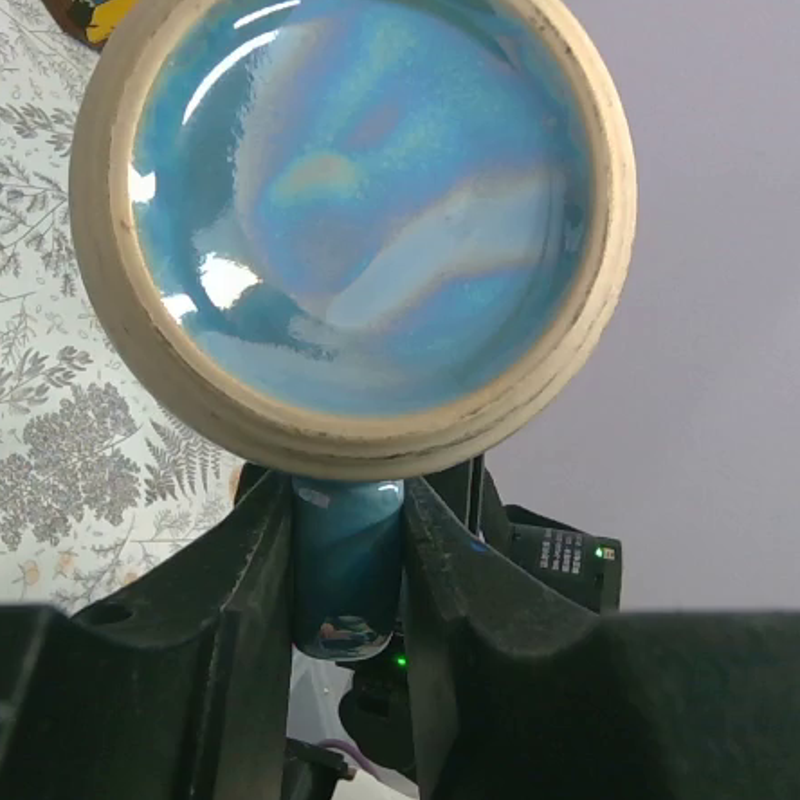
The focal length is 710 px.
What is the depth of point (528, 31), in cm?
10.2
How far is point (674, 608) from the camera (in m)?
0.636
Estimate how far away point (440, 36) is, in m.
0.106
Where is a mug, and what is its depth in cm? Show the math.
Pixel: (355, 186)
Endpoints: (148, 386), (617, 100)
Size in pixels = √((617 − 148)² + (386 − 100)²) = 549 px
Actual size ≈ 8.0 cm
Distance = focal length × actual size / size in pixels = 710 × 8.0 / 549 = 10.3 cm
